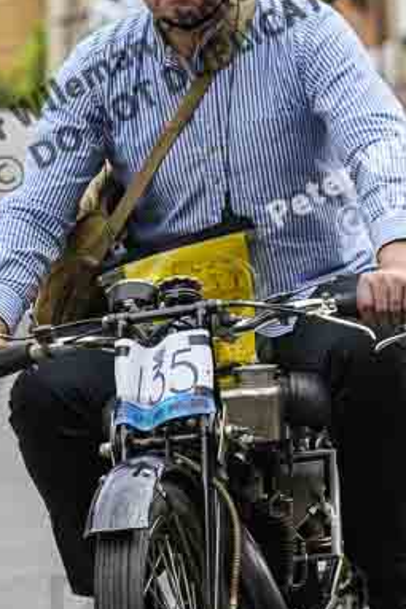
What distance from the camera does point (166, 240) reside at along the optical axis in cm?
532

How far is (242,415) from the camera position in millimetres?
4906

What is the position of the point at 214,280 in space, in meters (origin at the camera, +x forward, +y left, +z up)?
(5.14, -0.02, 0.05)

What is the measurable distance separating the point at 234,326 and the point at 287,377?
0.30 meters

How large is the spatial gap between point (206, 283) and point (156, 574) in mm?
796

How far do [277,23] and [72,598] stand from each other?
11.1ft

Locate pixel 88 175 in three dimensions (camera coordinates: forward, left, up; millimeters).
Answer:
(5411, 246, 276)

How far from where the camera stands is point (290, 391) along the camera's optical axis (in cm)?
500

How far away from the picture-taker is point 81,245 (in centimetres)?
535

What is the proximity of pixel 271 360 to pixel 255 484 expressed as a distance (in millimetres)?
287

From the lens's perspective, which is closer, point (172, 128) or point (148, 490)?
point (148, 490)

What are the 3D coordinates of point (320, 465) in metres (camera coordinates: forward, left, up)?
(5.22, -0.24, -0.33)

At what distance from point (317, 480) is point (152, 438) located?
1.98 feet

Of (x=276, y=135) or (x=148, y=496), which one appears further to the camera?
(x=276, y=135)

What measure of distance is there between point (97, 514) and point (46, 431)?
2.06ft

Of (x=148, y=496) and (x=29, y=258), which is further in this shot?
(x=29, y=258)

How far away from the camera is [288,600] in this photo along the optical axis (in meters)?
5.20

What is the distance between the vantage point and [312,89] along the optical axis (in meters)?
5.32

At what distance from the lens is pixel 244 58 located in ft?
17.4

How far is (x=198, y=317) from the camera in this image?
4696 millimetres

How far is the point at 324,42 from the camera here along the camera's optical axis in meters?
5.31
